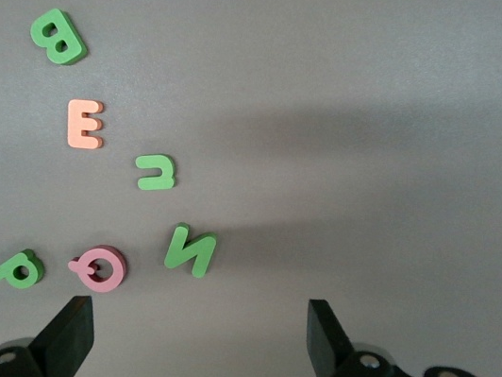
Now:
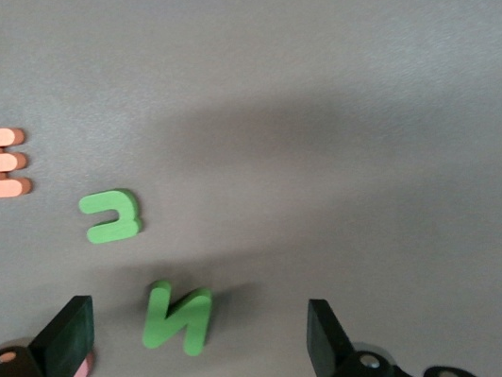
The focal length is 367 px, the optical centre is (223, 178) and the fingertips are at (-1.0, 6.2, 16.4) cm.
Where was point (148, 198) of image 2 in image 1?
[183, 164]
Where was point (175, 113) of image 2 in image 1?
[212, 108]
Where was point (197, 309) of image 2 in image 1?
[205, 246]
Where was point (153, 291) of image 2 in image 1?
[176, 229]
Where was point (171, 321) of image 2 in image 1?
[186, 251]
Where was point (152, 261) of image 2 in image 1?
[179, 208]
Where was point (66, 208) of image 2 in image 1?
[124, 162]
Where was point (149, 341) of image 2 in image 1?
[168, 263]
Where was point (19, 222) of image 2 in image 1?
[90, 167]
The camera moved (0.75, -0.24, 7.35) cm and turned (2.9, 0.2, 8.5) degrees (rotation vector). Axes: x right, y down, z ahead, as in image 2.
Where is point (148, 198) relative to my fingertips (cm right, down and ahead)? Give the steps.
In image 1: (183, 164)
Lens distortion: small
Without the rotation = (183, 164) rotated by (-2.9, -0.2, -8.5) degrees = (181, 189)
Disparity in x = 181 - 148 = 33 px
Pixels from centre = 181 - 223 = -42 px
Depth = (focal length * move right - pixels from centre * move ahead) / disparity = (367 * 0.75 - (-42) * 7.35) / 33 = (275.25 - (-308.7)) / 33 = 583.95 / 33 = 17.7 cm
Right of the camera = (x - centre x) * depth / focal length = (148 - 223) * 17.7 / 367 = -3.6 cm
Down from the camera = (y - centre y) * depth / focal length = (198 - 178) * 17.7 / 367 = 1.0 cm
From the fingertips = (right, down, depth) - fingertips = (-3.6, 1.0, 17.7) - (-1.0, 6.2, 16.4) = (-2.6, -5.2, 1.3) cm
Between the fingers? no
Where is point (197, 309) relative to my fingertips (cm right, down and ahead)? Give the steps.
In image 1: (205, 246)
Lens distortion: small
Without the rotation = (205, 246) rotated by (-2.9, -0.2, -8.5) degrees = (215, 267)
Disparity in y = 267 - 309 = -42 px
Pixels from centre = 267 - 178 = 89 px
Depth = (focal length * move down - pixels from centre * move ahead) / disparity = (367 * (-0.24) - 89 * 7.35) / (-42) = (-88.08 - 654.15) / (-42) = -742.23 / (-42) = 17.7 cm
Right of the camera = (x - centre x) * depth / focal length = (197 - 223) * 17.7 / 367 = -1.3 cm
Down from the camera = (y - centre y) * depth / focal length = (309 - 178) * 17.7 / 367 = 6.3 cm
From the fingertips = (right, down, depth) - fingertips = (-1.3, 6.3, 17.7) - (-1.0, 6.2, 16.4) = (-0.3, 0.1, 1.3) cm
Between the fingers? maybe
